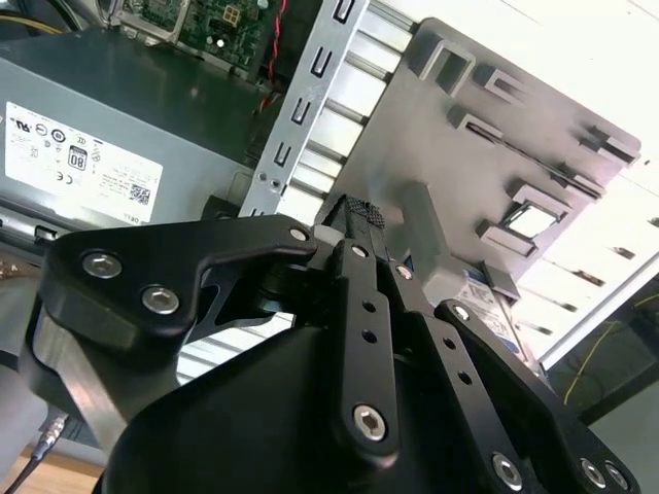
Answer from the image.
whether pixel (34, 385) is farther from the viewer than the disk at (495, 308)
No
So how far away from us is pixel (324, 212) in this picture?
394 millimetres
What's the camera's distance to pixel (118, 302)?
69 millimetres
Is pixel (626, 444) or is pixel (228, 377) the farther one from the camera?
Pixel (626, 444)
